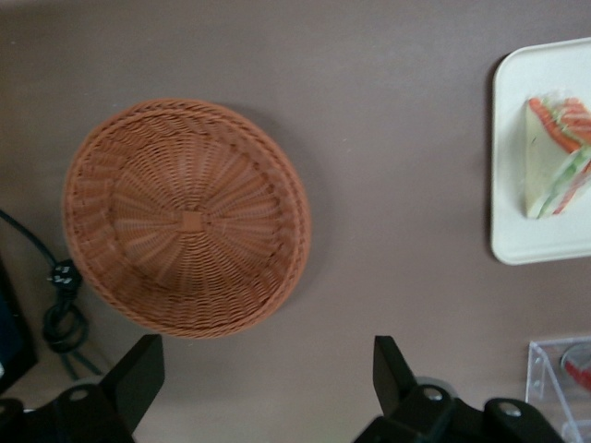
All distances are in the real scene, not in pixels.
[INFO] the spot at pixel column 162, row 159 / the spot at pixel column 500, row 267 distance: 47.0 cm.
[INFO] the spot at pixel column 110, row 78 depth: 42.9 cm.
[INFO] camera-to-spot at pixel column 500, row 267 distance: 48.9 cm.
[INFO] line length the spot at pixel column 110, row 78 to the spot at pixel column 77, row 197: 14.9 cm.
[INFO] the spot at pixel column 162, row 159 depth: 44.1 cm.
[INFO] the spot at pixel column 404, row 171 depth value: 45.4 cm.
